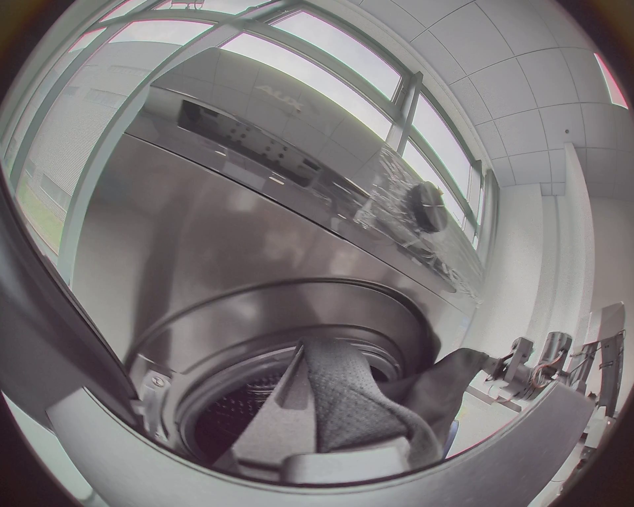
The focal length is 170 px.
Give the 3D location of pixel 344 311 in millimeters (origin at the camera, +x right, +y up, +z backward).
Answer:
(28, -57, -161)

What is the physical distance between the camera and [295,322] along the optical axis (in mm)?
144

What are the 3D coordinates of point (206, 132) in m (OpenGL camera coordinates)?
(-0.081, 0.088, -0.096)

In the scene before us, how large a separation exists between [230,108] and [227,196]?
6.7 centimetres

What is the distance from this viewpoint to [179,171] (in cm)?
9.4

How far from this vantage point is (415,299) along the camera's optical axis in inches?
7.47

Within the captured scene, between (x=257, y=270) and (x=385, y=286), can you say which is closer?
(x=257, y=270)

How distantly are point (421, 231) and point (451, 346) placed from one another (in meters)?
0.277

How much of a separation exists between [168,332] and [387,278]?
0.206 meters

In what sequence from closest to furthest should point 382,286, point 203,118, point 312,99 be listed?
point 203,118, point 312,99, point 382,286

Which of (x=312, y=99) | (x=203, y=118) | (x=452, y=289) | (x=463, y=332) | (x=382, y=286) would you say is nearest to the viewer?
(x=203, y=118)

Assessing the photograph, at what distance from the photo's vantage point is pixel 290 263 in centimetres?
13.2

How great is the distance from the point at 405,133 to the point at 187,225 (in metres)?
1.477

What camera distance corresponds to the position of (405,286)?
17.8cm

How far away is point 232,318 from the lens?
123 millimetres

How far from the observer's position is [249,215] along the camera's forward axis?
0.116m

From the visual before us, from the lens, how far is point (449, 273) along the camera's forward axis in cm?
20.4

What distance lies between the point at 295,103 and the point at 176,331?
21.2 cm

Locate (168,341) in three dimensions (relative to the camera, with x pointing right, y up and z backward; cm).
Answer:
(-12.3, -7.4, -10.4)

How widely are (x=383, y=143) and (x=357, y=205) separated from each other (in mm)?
85

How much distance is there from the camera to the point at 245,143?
0.107 metres

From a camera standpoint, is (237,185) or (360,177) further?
(360,177)
